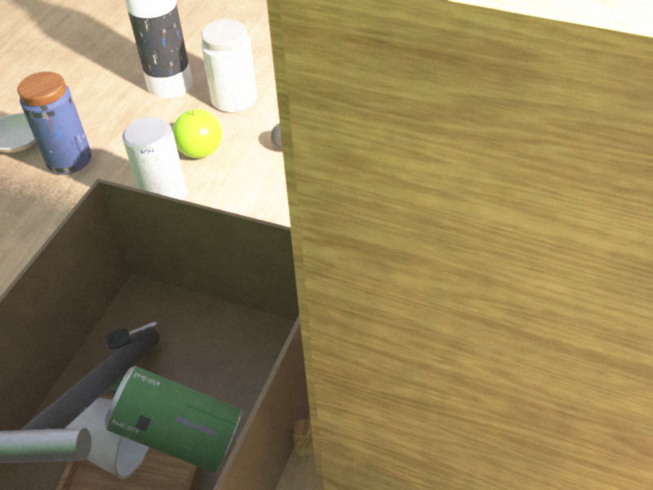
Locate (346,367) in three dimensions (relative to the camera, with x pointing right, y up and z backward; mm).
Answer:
(14, -88, -549)

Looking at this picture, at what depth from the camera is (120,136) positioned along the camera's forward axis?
1.195 metres

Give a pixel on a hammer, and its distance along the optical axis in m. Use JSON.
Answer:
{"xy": [68, 407], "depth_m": 0.698}

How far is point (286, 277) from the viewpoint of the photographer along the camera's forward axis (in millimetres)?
878

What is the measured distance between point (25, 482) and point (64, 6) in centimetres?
98.3

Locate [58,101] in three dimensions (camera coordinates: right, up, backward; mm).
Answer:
(-373, 199, -1052)

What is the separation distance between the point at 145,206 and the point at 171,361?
0.616 feet

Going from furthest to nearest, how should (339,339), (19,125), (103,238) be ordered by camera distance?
(19,125) > (103,238) > (339,339)

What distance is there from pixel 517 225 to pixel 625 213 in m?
0.053

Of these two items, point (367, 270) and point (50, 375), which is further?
point (50, 375)

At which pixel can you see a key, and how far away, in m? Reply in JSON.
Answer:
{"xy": [124, 336], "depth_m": 0.859}

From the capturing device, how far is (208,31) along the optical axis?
115.0 centimetres

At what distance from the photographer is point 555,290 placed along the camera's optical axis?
0.407 m

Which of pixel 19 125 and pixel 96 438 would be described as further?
pixel 19 125

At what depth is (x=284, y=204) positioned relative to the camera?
1.080 m

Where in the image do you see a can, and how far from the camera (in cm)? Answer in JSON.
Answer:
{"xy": [174, 420], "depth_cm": 71.5}

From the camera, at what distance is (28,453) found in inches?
24.63

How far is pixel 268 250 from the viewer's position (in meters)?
0.853

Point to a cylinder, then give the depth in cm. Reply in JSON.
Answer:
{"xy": [303, 437], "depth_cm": 79.0}

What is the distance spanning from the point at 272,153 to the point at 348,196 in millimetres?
751

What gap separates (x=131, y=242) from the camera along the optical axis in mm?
945
